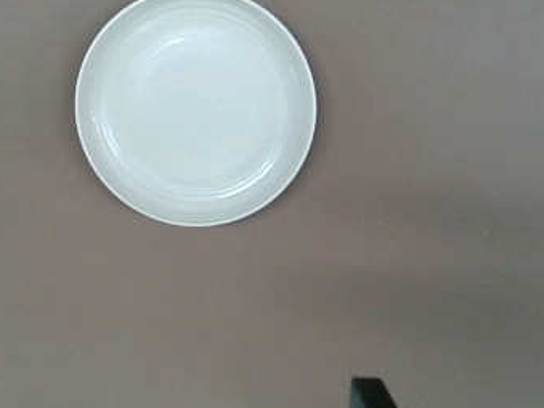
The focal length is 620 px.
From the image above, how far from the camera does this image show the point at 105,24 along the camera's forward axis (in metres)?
0.505

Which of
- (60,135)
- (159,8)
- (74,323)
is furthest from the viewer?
(74,323)

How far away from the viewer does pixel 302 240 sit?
566mm

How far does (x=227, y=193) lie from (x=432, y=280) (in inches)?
7.96

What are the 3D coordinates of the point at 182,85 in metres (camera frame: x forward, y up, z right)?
(0.517, 0.100, -0.076)

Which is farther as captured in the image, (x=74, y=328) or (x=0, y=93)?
(x=74, y=328)

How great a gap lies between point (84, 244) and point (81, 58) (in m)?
0.169

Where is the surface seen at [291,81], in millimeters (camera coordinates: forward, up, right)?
(512, 102, 15)

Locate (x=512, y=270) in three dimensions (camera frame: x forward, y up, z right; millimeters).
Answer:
(580, -59, 214)

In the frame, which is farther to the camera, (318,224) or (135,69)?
(318,224)

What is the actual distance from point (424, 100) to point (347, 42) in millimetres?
82

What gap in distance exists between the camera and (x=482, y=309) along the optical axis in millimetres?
589

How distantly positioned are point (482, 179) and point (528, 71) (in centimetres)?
9.7

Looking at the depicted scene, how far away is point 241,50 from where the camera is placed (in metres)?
0.510

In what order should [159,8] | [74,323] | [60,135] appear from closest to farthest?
[159,8], [60,135], [74,323]

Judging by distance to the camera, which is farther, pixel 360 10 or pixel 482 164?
pixel 482 164

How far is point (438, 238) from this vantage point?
56.9cm

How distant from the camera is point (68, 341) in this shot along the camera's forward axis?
588mm

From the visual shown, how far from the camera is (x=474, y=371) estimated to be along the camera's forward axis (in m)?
0.607

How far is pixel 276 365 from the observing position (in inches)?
23.63

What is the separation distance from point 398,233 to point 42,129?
1.078ft

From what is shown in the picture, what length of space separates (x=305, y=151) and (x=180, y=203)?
118 mm

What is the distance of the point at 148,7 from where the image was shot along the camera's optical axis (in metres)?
0.484
